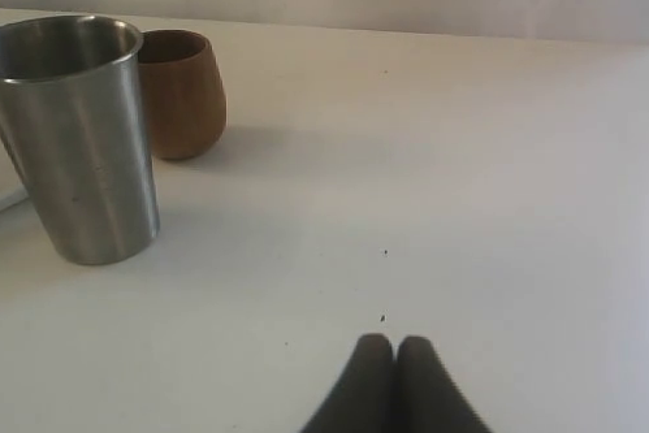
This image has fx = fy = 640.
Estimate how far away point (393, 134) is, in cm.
50.4
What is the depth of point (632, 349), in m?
0.323
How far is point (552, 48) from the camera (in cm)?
66.7
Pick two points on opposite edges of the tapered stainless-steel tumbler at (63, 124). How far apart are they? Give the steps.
Real span ≈ 13.4 cm
Endpoints: (53, 17), (76, 261)
Span in the image = √((76 - 53)² + (261 - 17)²) = 245 px
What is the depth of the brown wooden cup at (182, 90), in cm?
45.5
